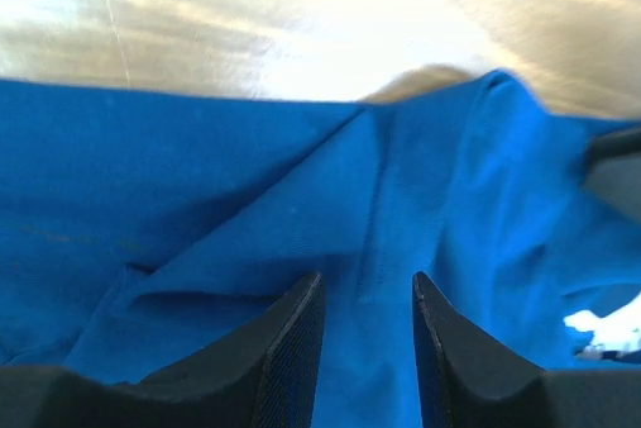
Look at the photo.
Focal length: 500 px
1. If the jaws kept going straight ahead, would they pass within 0.03 m of the blue cloth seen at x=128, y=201? Answer yes or no.
No
